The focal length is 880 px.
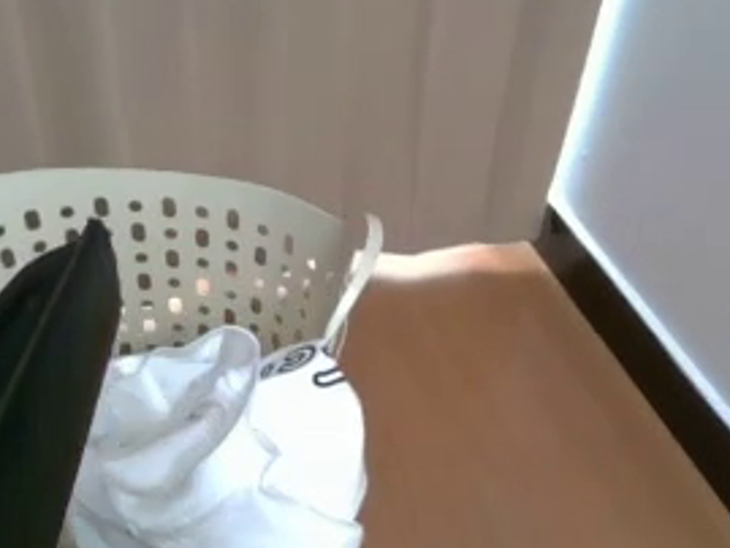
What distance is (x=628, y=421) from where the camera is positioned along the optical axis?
1154 millimetres

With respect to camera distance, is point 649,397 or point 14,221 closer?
point 14,221

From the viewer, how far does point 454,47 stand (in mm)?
1128

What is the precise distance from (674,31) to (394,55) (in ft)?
1.125

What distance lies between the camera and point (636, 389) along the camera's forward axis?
3.917 ft

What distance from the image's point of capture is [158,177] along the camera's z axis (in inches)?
36.34

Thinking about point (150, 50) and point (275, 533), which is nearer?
point (275, 533)

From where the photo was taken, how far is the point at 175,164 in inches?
42.94

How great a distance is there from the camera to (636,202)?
1183mm

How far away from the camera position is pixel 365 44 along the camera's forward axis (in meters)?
1.081

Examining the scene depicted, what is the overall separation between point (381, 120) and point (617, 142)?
0.329 metres

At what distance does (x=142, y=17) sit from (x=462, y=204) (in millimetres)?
569

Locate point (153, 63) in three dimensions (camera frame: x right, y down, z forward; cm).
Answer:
(-23.7, -23.5, 99.0)

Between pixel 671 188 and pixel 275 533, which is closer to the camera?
pixel 275 533

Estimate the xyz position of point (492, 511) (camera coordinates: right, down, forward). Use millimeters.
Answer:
(151, 281, 1008)

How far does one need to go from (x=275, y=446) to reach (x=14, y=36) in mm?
583

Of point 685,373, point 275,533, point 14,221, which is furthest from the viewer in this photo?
point 685,373

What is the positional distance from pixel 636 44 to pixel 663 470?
0.551 meters

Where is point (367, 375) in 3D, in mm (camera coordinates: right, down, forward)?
(6, 139, 1165)

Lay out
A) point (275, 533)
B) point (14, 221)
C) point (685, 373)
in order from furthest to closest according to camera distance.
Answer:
point (685, 373)
point (14, 221)
point (275, 533)

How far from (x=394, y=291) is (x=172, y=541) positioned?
2.572 feet

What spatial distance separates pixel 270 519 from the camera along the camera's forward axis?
572mm

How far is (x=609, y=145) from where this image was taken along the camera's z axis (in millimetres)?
1221
